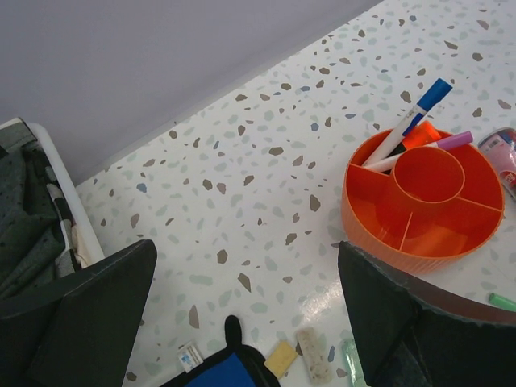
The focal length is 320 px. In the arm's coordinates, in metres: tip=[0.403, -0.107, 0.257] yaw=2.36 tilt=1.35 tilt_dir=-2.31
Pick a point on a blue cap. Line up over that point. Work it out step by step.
Blue cap: at (441, 88)
Where the gripper would land: (290, 318)
Error right in the image ≈ 0.171 m
Error up in the image ≈ 0.190 m
Image right, in the arm's axes = (cos(yaw), sin(yaw)) = (cos(2.36), sin(2.36)) = (-0.710, 0.704)
Image up, in the arm's axes = (-sin(yaw), cos(yaw)) = (-0.704, -0.710)
Move = error right · image right + error up · image up = 0.171 · (-0.710, 0.704) + 0.190 · (-0.704, -0.710) = (-0.255, -0.015) m
Target = tip + move = (0.403, -0.107) + (-0.255, -0.015) = (0.148, -0.122) m
Length of the move = √((-0.255)² + (-0.015)²) = 0.255 m
Lined up to begin with (within 0.02 m)? 0.255 ≥ 0.02, so no
